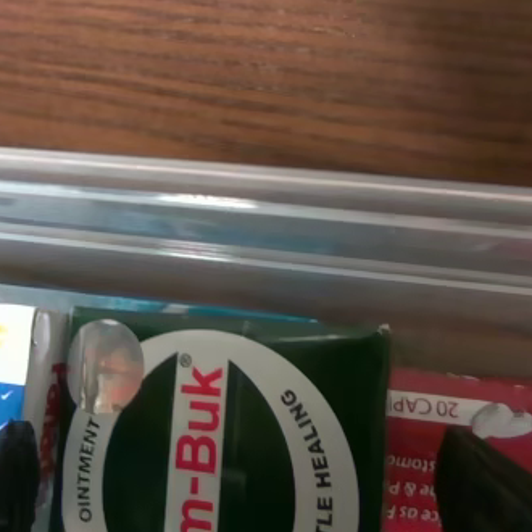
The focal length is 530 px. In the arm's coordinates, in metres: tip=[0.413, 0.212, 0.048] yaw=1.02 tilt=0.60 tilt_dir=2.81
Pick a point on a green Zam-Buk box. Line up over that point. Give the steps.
Green Zam-Buk box: pixel (224, 468)
Spot straight below the gripper: (234, 467)
Gap right in the picture ~ -0.001 m
Gap up in the picture ~ 0.002 m
Picture right, in the arm's axes = (cos(yaw), sin(yaw)) = (cos(1.02), sin(1.02)) = (0.523, 0.852)
Picture up, in the arm's axes = (-sin(yaw), cos(yaw)) = (-0.852, 0.523)
Move = gap right * picture right + gap up * picture up = -0.001 * (0.523, 0.852) + 0.002 * (-0.852, 0.523) = (-0.002, 0.000) m
New position = tip + move = (0.413, 0.212) + (-0.002, 0.000) = (0.411, 0.212) m
Length of the move = sqrt((-0.002)**2 + 0.000**2) = 0.002 m
Already lined up (within 0.02 m)? 0.002 < 0.02, so yes
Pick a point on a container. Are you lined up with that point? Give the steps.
Container: pixel (527, 284)
Spot straight below the gripper: (234, 467)
Gap right in the picture ~ 0.074 m
Gap up in the picture ~ 0.041 m
Picture right, in the arm's axes = (cos(yaw), sin(yaw)) = (cos(1.02), sin(1.02)) = (0.523, 0.852)
Picture up, in the arm's axes = (-sin(yaw), cos(yaw)) = (-0.852, 0.523)
Move = gap right * picture right + gap up * picture up = 0.074 * (0.523, 0.852) + 0.041 * (-0.852, 0.523) = (0.004, 0.084) m
New position = tip + move = (0.413, 0.212) + (0.004, 0.084) = (0.417, 0.296) m
Length of the move = sqrt(0.004**2 + 0.084**2) = 0.084 m
Lined up (within 0.02 m)? 0.084 >= 0.02, so no
